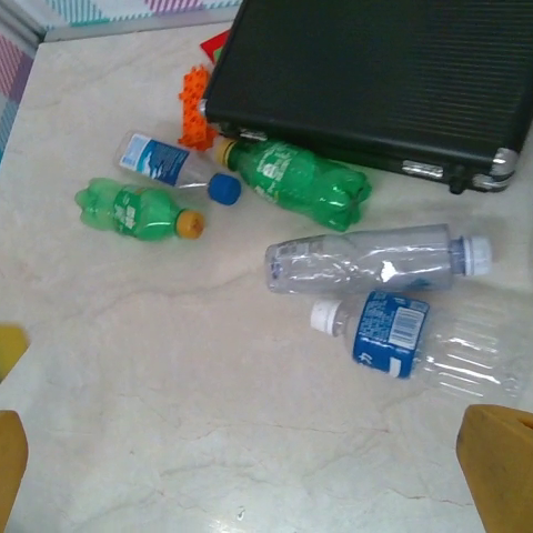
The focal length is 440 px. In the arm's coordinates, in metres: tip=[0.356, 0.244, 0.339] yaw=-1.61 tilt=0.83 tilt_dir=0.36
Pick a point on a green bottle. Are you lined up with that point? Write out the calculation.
Green bottle: at (133, 211)
Spot straight below the gripper: (384, 406)
Gap right in the picture ≈ -0.230 m
Gap up in the picture ≈ 0.200 m
Picture right, in the arm's axes = (cos(yaw), sin(yaw)) = (cos(-1.61), sin(-1.61)) = (-0.039, -0.999)
Picture up, in the arm's axes = (-sin(yaw), cos(yaw)) = (0.999, -0.039)
Move = gap right × picture right + gap up × picture up = -0.230 × (-0.039, -0.999) + 0.200 × (0.999, -0.039) = (0.209, 0.222) m
Target = tip + move = (0.356, 0.244) + (0.209, 0.222) = (0.565, 0.466) m
Length of the move = √(0.209² + 0.222²) = 0.305 m
Lined up (within 0.02 m)? 0.305 ≥ 0.02, so no
